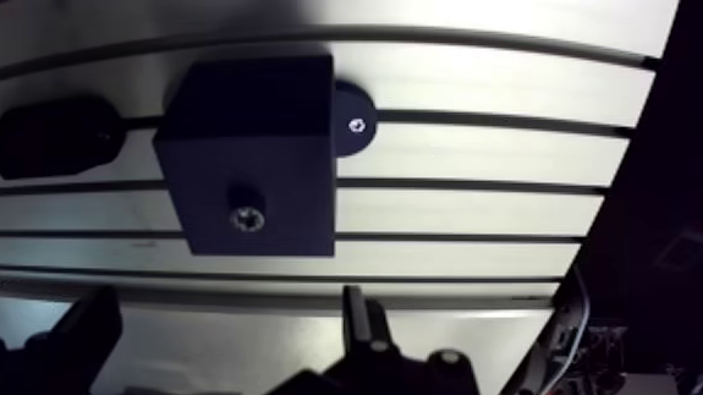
In the actual world, the dark block @ (243, 149) is how far from the bolt @ (246, 215)?
1.3in
How wide is the dark block @ (243, 149), so I know how far to open the claw?
2.9in
